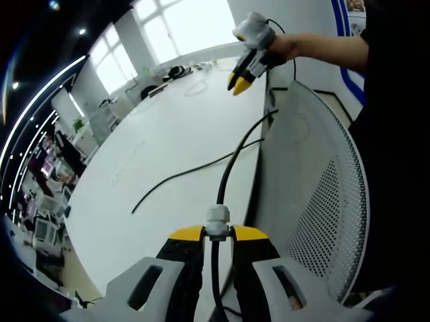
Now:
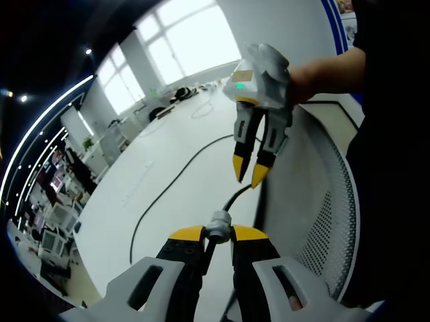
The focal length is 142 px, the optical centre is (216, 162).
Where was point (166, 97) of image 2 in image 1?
[159, 76]
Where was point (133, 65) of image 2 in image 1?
[127, 44]
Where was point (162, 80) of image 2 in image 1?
[156, 59]
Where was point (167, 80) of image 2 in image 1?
[161, 59]
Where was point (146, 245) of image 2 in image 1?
[137, 226]
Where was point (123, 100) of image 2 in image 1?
[115, 80]
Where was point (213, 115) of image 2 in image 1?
[207, 93]
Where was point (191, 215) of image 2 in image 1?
[183, 193]
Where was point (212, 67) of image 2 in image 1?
[208, 47]
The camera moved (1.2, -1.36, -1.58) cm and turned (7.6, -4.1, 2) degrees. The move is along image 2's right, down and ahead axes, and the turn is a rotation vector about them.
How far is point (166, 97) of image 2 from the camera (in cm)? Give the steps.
Same point in image 1: (159, 76)
Lens distortion: too large to triangulate
Depth ≈ 183.8 cm
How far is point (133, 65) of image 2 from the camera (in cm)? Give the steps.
Same point in image 1: (127, 44)
Lens distortion: too large to triangulate
Depth ≈ 211.2 cm
